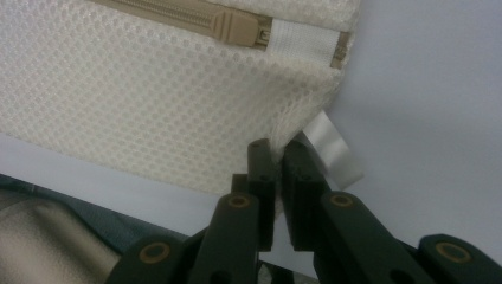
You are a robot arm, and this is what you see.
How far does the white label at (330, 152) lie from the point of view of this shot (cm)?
approximately 9.1 cm
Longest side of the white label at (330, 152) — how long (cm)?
approximately 2.7 cm
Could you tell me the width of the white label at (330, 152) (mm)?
approximately 10 mm
